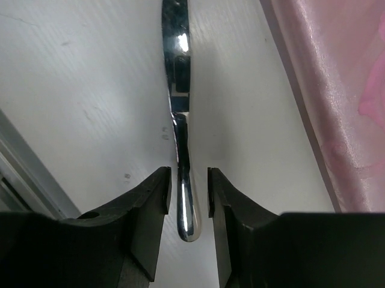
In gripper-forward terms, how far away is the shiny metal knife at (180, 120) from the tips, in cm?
2.5 centimetres
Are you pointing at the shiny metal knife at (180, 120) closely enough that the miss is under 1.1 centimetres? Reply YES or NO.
NO
